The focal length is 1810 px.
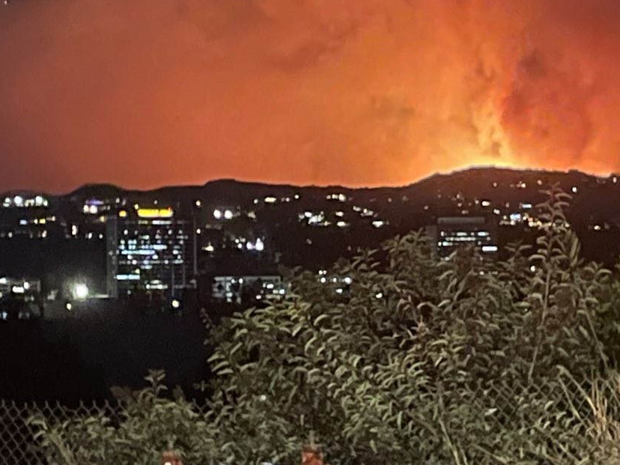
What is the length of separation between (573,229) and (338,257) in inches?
60.1

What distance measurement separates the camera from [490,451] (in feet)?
32.8

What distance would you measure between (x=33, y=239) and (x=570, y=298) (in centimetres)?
3337

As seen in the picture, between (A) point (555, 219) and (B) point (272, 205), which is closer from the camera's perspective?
(A) point (555, 219)

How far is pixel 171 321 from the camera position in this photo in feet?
137

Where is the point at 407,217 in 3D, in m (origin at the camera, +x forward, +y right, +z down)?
(14.05, 0.76, -0.12)

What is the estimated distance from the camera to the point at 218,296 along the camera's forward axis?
17.6 m

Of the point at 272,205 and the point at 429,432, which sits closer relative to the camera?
the point at 429,432

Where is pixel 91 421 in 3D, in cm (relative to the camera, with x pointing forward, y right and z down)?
(1065, -128, 111)

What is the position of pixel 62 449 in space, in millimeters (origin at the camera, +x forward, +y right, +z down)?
(10108, -1375, 1210)

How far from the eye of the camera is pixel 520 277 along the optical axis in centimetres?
1112

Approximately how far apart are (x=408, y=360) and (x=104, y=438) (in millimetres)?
1834

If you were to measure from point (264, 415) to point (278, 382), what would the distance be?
0.22 metres

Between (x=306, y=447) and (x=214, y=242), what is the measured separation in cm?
1525

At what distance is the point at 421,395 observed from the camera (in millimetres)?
10247

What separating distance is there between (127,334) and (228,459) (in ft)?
112

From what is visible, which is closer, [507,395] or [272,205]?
[507,395]

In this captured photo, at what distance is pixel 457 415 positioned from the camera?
33.2ft

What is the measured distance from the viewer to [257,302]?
38.7 ft

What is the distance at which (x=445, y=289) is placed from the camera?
11.0m

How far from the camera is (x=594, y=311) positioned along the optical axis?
1143 centimetres
